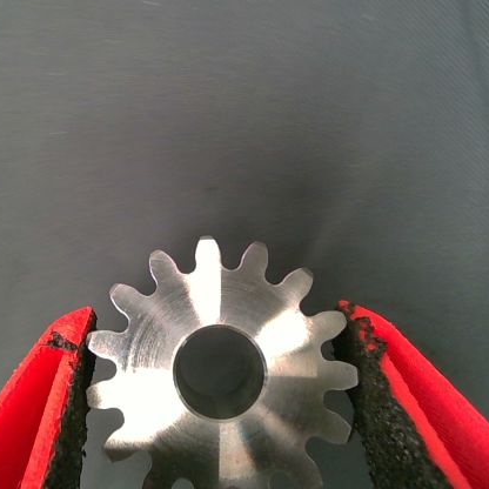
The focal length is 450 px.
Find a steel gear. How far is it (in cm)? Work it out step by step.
Pixel: (220, 442)
Endpoints: (113, 363), (343, 363)
Span in the image = 343 - 113 = 230 px
True span: about 4.0 cm
Distance from the camera = focal length * true span / span in the image = 450 * 4.0 / 230 = 7.8 cm
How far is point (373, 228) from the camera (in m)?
0.14
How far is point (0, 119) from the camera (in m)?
0.13
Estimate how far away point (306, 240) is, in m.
0.14
